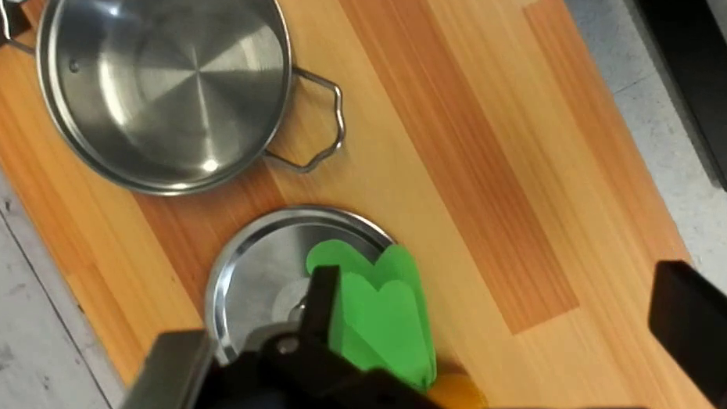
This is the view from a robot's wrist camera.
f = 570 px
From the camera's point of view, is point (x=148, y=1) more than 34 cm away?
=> No
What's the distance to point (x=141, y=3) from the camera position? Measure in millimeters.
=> It's about 247 mm away.
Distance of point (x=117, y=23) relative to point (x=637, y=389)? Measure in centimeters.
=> Close to 26.5 cm.
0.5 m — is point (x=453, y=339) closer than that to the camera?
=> Yes
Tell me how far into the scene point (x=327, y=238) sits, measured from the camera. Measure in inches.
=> 9.8 in, roughly.
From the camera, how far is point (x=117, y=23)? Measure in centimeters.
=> Depth: 24.7 cm.
